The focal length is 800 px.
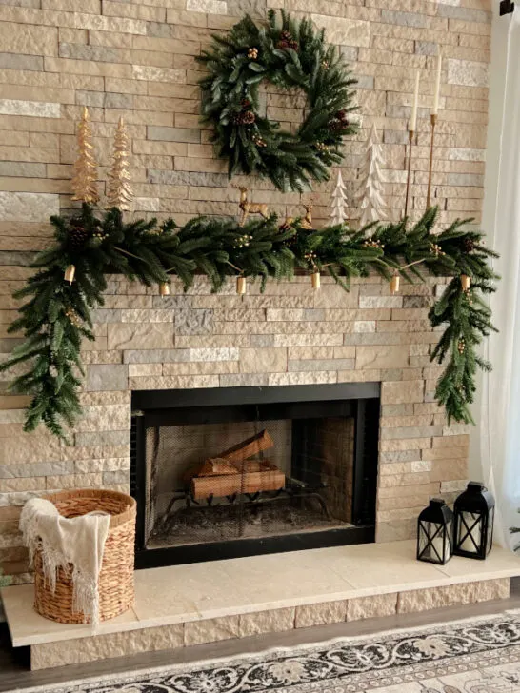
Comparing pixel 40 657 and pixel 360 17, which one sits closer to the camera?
pixel 40 657

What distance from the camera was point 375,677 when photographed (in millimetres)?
2422

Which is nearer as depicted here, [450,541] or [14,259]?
[14,259]

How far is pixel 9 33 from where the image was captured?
250 cm

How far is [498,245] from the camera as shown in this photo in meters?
3.18

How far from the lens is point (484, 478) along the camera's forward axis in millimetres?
3270

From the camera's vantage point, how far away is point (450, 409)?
119 inches

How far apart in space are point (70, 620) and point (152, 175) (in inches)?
57.5

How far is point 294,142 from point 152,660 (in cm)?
177

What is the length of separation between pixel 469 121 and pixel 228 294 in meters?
1.20

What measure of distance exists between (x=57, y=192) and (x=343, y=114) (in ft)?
3.38

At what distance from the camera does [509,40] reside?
121 inches

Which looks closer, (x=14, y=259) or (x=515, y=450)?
(x=14, y=259)

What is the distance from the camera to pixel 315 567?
9.66ft

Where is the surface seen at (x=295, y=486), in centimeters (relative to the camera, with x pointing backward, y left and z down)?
(-321, -14, 57)

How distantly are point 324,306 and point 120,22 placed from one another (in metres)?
1.21

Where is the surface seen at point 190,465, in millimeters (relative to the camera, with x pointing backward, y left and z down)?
(-3062, 265, 459)

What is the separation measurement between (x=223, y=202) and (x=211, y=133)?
0.77 feet

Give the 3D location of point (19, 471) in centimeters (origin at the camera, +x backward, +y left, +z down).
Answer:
(-266, 80, 42)

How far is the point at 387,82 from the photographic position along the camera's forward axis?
2.98 meters

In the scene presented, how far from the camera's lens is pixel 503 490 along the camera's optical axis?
128 inches
